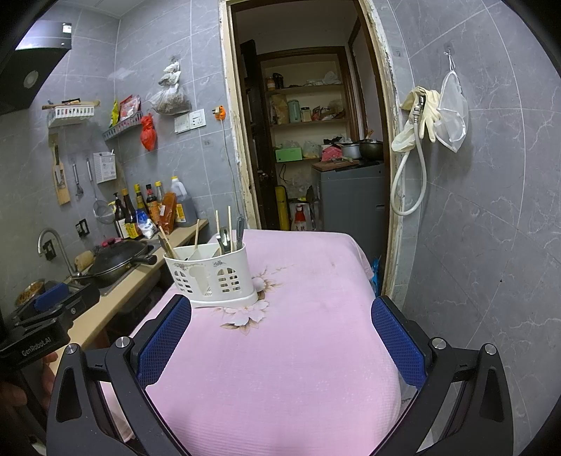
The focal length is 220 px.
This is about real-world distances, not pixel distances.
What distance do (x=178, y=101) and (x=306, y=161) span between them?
1513 millimetres

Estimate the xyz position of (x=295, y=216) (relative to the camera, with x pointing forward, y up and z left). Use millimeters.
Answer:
(1960, 161, -151)

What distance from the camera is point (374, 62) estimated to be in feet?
2.355

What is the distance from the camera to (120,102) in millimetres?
816

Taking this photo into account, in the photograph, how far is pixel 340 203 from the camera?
1.309m

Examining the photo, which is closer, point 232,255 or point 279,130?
point 232,255

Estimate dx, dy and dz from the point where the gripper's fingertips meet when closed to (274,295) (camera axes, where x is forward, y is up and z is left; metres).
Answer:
(0.333, -0.097, 0.011)

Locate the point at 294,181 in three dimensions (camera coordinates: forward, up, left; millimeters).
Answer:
(2141, 534, -161)

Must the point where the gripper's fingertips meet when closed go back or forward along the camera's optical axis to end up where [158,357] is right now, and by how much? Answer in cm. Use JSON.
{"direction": "back", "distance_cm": 6.1}

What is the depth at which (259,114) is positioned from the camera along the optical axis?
1549mm

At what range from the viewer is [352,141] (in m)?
1.882

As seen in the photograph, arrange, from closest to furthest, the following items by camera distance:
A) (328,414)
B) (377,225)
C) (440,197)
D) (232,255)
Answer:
(328,414) → (232,255) → (440,197) → (377,225)

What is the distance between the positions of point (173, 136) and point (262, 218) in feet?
2.105

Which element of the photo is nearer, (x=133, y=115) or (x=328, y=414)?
(x=328, y=414)

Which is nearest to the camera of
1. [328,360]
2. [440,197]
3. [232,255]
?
[328,360]

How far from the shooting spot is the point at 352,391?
222mm

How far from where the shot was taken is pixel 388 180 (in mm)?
946

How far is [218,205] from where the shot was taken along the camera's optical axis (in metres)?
1.030

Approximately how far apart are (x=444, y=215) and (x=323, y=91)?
1.847m

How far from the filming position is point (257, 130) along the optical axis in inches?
62.92

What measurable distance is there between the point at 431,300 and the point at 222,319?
902 mm

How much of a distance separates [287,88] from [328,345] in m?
2.192

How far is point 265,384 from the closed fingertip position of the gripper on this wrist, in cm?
22.0

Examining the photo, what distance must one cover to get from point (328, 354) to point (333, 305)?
0.115m

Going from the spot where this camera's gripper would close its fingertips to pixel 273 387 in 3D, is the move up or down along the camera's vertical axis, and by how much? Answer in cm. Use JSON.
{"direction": "down", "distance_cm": 18.0}

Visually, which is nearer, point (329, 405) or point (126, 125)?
point (329, 405)

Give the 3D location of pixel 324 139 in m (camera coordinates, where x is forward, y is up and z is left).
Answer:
(2.004, 0.956, -0.470)
